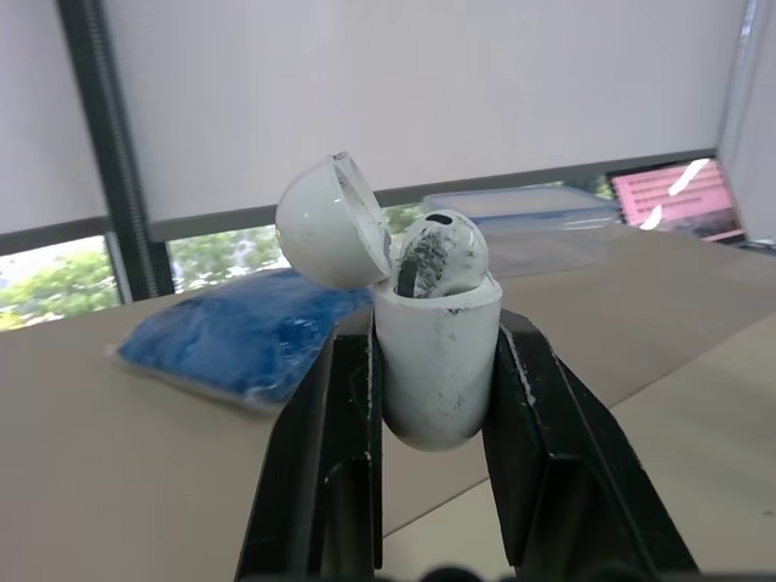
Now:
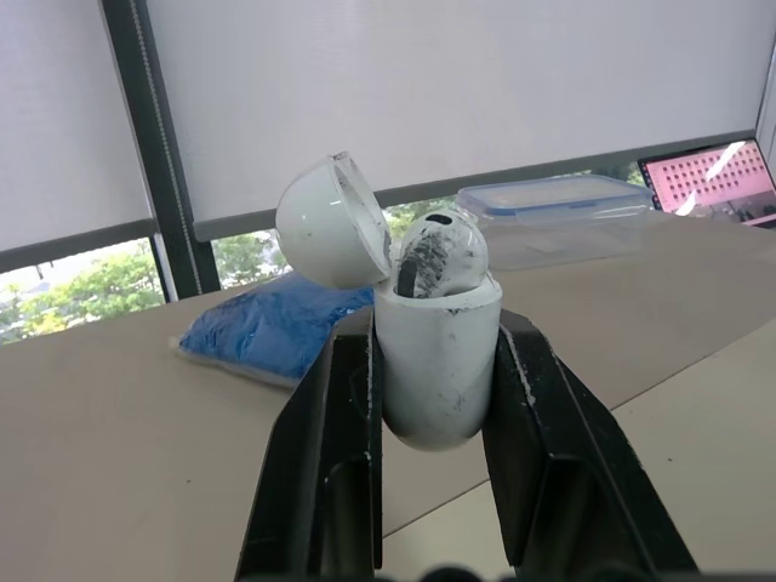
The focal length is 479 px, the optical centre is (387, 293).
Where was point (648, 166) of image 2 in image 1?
[615, 180]
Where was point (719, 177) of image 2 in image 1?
[683, 193]
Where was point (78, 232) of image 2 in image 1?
[23, 228]
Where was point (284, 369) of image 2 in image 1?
[225, 382]
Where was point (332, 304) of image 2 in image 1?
[282, 314]
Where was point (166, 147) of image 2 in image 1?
[120, 142]
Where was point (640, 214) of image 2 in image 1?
[606, 226]
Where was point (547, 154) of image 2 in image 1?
[517, 164]
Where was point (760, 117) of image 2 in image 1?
[723, 135]
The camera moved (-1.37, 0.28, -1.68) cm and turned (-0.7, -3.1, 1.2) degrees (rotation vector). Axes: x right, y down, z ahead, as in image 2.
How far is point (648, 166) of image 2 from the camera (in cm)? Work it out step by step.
Match in image 1: (615, 180)
Lens distortion: small
Without the rotation = (615, 180) rotated by (0.7, 3.1, -1.2) degrees = (646, 165)
Shift in x = 646 − 648 = -2 px, too small to triangulate
Estimated depth ≈ 91.8 cm
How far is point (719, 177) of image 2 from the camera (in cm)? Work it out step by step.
Match in image 1: (683, 193)
Lens distortion: small
Without the rotation = (683, 193) rotated by (0.7, 3.1, -1.2) degrees = (719, 176)
Shift in y = 176 − 177 = -1 px, too small to triangulate
Estimated depth ≈ 95.1 cm
